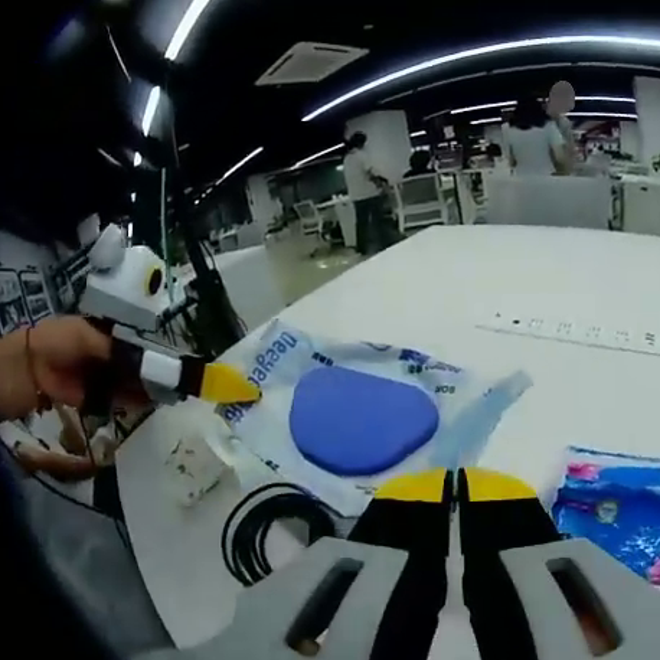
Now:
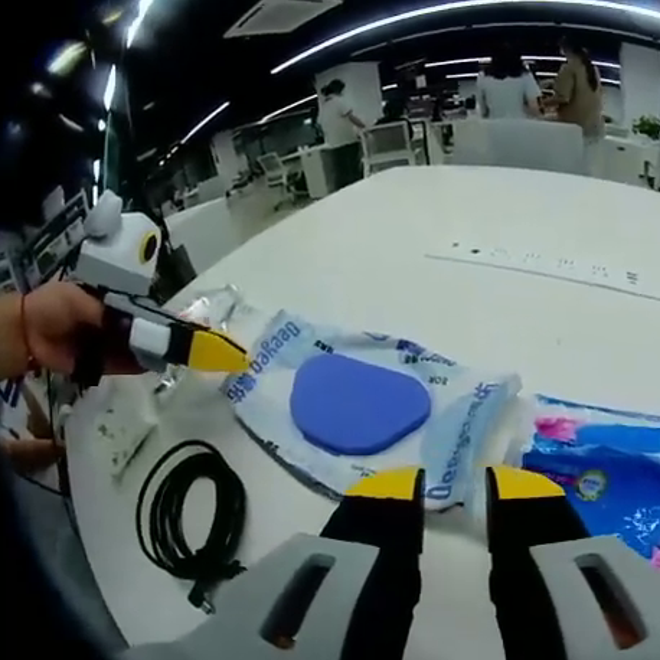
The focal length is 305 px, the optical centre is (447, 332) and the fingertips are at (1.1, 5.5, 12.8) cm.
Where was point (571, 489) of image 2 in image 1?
[592, 514]
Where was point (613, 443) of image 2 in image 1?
[623, 480]
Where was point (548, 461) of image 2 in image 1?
[575, 494]
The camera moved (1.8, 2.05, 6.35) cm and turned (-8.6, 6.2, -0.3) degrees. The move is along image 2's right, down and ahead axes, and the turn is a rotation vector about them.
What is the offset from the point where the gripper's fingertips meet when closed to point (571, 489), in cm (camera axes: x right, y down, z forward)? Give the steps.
Same point in image 1: (592, 514)
Lens distortion: too large to triangulate
Depth ≈ 13.9 cm
Right of the camera ≈ 6.7 cm
Down from the camera ≈ 8.5 cm
Offset = (right, down, depth) - fingertips = (6.7, 8.5, 13.9) - (1.1, 5.5, 12.8) = (5.6, 3.0, 1.1) cm
Would closing now pinch that exact spot? no
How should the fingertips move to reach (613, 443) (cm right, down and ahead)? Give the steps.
Same point in image 1: (623, 480)
Lens distortion: too large to triangulate
Depth ≈ 15.6 cm
Right of the camera ≈ 10.1 cm
Down from the camera ≈ 6.8 cm
Offset = (right, down, depth) - fingertips = (10.1, 6.8, 15.6) - (1.1, 5.5, 12.8) = (9.0, 1.3, 2.8) cm
Would closing now pinch that exact spot? no
